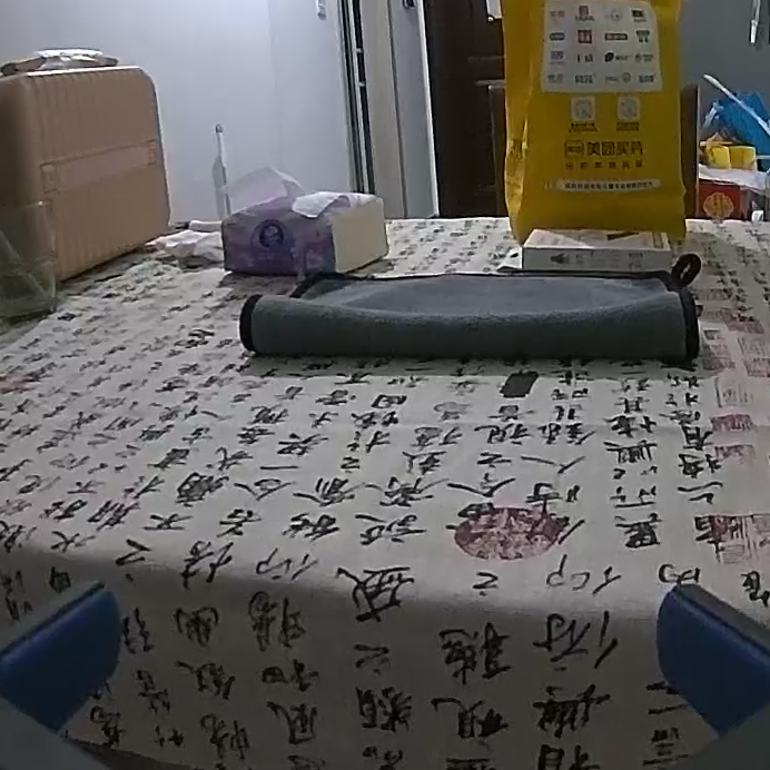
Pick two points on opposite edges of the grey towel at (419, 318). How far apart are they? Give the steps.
Physical span ~ 28.4 cm
Endpoints: (240, 324), (695, 310)
Span in pixels = sqrt((695 - 240)**2 + (324 - 310)**2) = 455 px
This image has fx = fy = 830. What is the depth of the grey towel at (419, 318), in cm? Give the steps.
Distance from the camera = focal length * physical span / span in pixels = 830 * 28.4 / 455 = 51.8 cm
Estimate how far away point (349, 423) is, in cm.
42.3
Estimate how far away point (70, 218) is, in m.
0.811
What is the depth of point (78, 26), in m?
3.050
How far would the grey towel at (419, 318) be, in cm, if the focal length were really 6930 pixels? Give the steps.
Distance from the camera = focal length * physical span / span in pixels = 6930 * 28.4 / 455 = 432.6 cm
